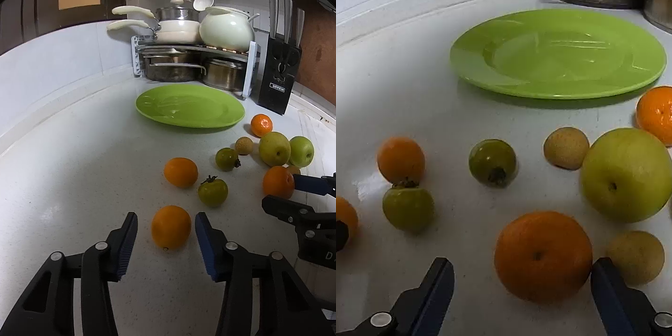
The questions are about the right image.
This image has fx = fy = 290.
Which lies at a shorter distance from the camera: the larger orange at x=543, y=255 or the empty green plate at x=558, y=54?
larger orange

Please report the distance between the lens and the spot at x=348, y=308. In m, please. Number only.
0.133

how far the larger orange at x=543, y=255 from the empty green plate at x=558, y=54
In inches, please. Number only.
9.3

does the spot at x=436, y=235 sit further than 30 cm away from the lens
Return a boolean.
false

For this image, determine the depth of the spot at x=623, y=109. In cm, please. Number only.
21.7

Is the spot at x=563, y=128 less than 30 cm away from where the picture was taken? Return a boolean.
true

